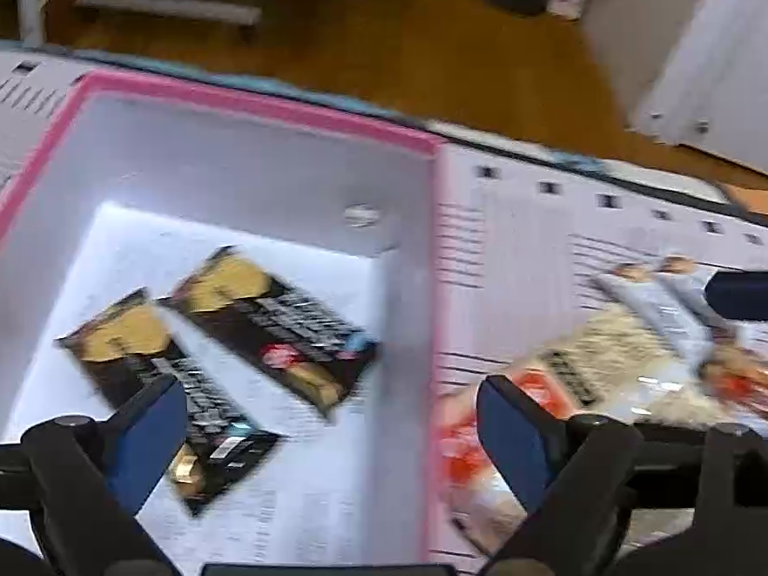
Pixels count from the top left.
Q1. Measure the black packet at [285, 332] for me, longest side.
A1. 115 mm.

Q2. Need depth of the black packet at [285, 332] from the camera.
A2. Approximately 364 mm.

